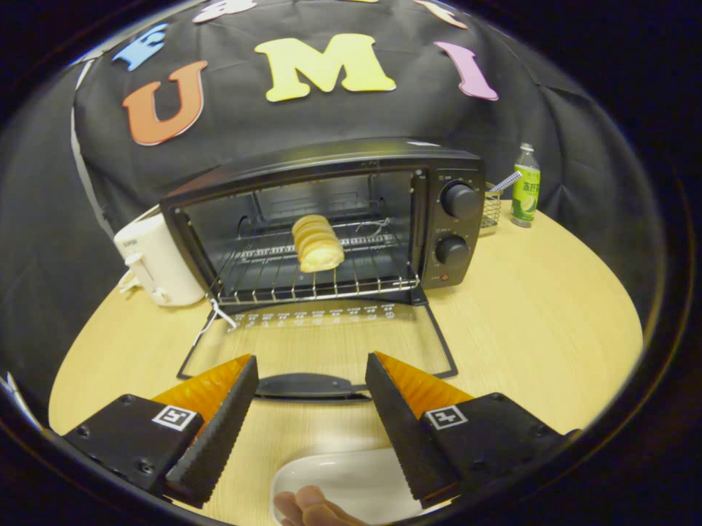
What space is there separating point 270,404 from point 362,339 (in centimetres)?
12.0

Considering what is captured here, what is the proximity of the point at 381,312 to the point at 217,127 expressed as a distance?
24.60 inches

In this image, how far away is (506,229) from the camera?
0.414m

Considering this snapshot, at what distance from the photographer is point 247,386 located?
0.353 ft

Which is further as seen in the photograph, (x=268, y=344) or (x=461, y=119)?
(x=461, y=119)

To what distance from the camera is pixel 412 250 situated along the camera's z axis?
24.1cm

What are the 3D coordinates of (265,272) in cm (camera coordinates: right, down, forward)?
(-10.9, 1.4, 29.0)

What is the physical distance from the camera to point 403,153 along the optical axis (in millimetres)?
183

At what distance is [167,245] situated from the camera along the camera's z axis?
0.774 ft

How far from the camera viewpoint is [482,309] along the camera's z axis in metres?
0.257

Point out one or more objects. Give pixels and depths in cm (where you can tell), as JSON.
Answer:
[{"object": "wooden worktop", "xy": [543, 315]}, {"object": "bread", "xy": [316, 243], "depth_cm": 23.8}, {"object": "door handle", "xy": [308, 385], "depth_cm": 15.4}]

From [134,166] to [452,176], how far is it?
0.809 meters

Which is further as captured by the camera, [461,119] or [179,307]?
[461,119]

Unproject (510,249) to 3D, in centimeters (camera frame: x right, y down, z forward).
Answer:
(28.4, -3.0, 35.5)

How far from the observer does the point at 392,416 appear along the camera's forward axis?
0.290 feet

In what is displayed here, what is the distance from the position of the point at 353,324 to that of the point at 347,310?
0.084ft

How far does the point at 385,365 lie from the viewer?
0.411 ft

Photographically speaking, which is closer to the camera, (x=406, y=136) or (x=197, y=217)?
(x=197, y=217)
